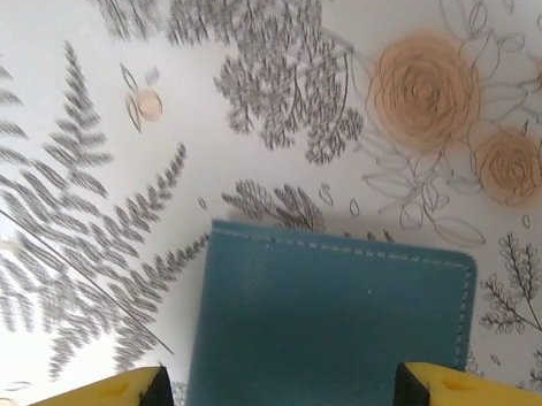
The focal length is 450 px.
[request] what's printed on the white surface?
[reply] ferns, leaves and flowers
[request] Work out which of the point at (466, 96) and the point at (230, 391) is closer to the camera. Format: JSON
[reply] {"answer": "point at (230, 391)"}
[request] what depth is the point at (314, 293) at
I need it in metres. Format: JSON
[reply] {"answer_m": 0.119}
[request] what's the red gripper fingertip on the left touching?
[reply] the fingertips are yellow and black, not red
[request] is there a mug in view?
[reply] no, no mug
[request] Which would the camera see as farther away: the point at (274, 48) or the teal card holder located at (328, 342)? Format: JSON
[reply] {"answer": "point at (274, 48)"}
